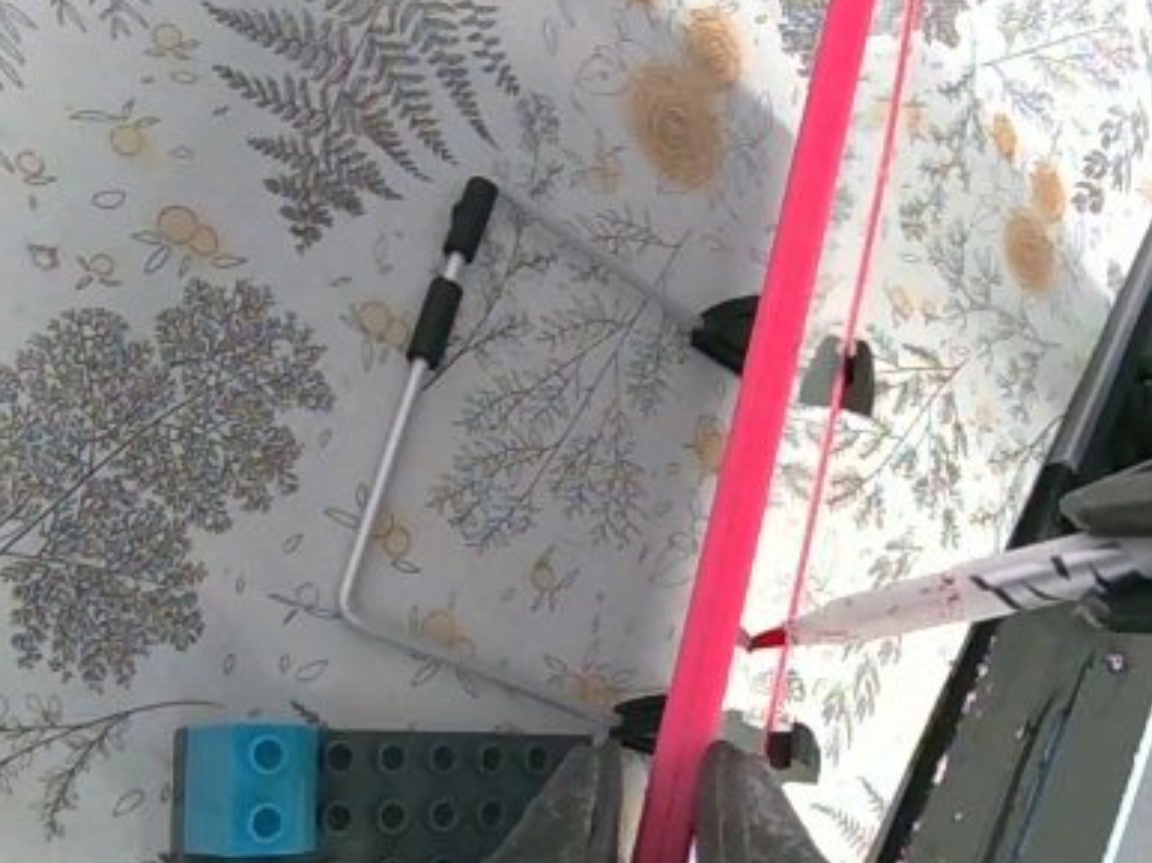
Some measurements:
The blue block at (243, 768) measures 3.4 centimetres across.
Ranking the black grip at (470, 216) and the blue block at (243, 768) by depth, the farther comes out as the black grip.
